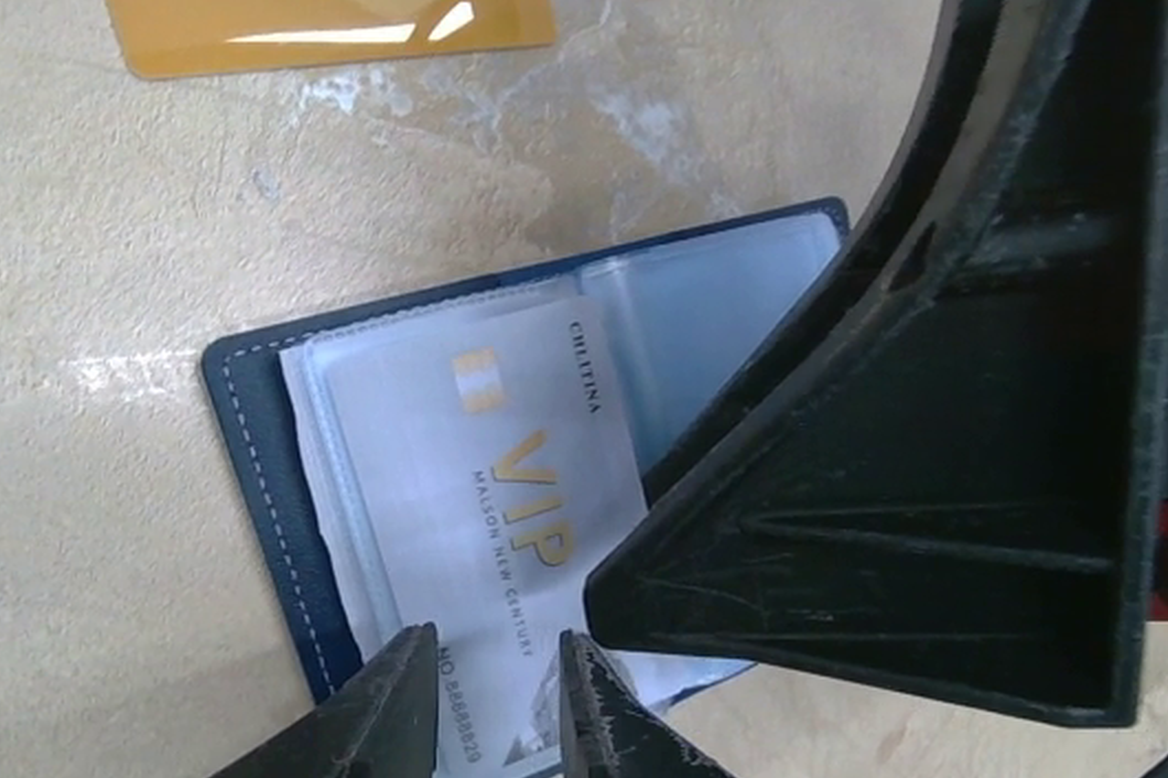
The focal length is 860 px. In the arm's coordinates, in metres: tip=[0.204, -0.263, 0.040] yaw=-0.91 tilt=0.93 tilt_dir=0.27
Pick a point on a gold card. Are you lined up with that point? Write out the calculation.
Gold card: at (179, 20)
Going straight down, the gripper lands at: (459, 635)
Offset right in the picture ≈ -0.050 m
Offset up in the picture ≈ 0.107 m
Picture right, in the arm's axes = (cos(yaw), sin(yaw)) = (cos(-0.91), sin(-0.91)) = (0.614, -0.790)
Picture up, in the arm's axes = (-sin(yaw), cos(yaw)) = (0.790, 0.614)
Move = offset right · picture right + offset up · picture up = -0.050 · (0.614, -0.790) + 0.107 · (0.790, 0.614) = (0.054, 0.105) m
Target = tip + move = (0.204, -0.263) + (0.054, 0.105) = (0.258, -0.158) m
Length of the move = √(0.054² + 0.105²) = 0.118 m
Lined up (within 0.02 m)? 0.118 ≥ 0.02, so no
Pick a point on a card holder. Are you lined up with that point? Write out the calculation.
Card holder: at (697, 296)
Going straight down, the gripper lands at: (459, 635)
Offset right in the picture ≈ 0.055 m
Offset up in the picture ≈ 0.070 m
Picture right, in the arm's axes = (cos(yaw), sin(yaw)) = (cos(-0.91), sin(-0.91)) = (0.614, -0.790)
Picture up, in the arm's axes = (-sin(yaw), cos(yaw)) = (0.790, 0.614)
Move = offset right · picture right + offset up · picture up = 0.055 · (0.614, -0.790) + 0.070 · (0.790, 0.614) = (0.089, 0.000) m
Target = tip + move = (0.204, -0.263) + (0.089, 0.000) = (0.293, -0.263) m
Length of the move = √(0.089² + 0.000²) = 0.089 m
Lined up (within 0.02 m)? 0.089 ≥ 0.02, so no
